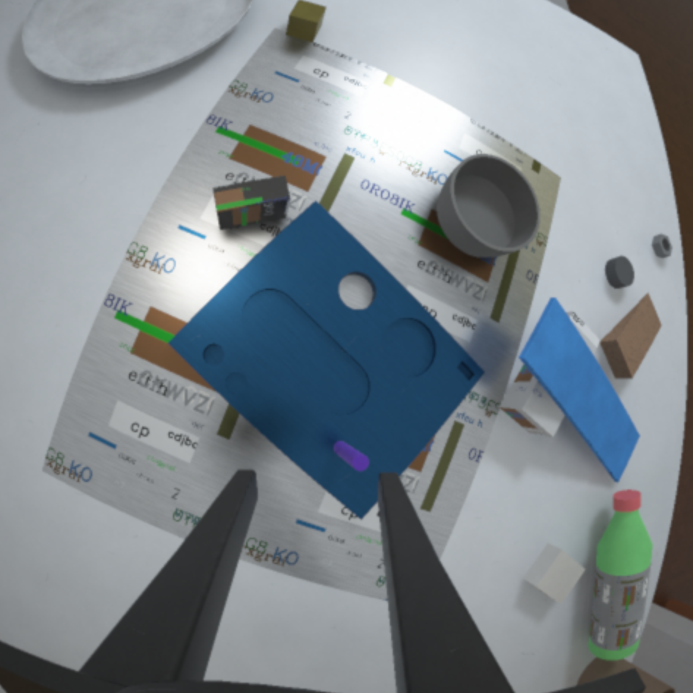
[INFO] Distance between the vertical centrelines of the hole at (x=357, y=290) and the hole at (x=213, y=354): 4.5 inches
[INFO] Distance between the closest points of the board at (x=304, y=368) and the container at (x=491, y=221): 2.4 inches
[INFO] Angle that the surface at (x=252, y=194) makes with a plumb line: 90°
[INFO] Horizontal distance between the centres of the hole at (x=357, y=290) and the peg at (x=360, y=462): 4.6 inches
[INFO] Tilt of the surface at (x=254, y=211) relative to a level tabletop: 89°
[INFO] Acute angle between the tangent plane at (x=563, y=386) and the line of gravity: 76°
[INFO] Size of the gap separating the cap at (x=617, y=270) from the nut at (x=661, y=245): 3.0 inches
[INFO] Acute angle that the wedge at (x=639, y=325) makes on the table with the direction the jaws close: 33°
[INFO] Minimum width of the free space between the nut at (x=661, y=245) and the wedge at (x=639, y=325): 2.2 inches
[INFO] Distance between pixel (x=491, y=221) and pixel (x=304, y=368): 8.2 inches
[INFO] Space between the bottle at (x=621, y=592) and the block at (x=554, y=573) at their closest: 0.8 inches
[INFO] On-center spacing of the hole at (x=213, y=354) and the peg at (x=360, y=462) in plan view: 4.4 inches
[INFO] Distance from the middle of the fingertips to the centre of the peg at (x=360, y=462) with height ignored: 1.7 inches
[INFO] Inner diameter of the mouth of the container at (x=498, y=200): 3.2 inches
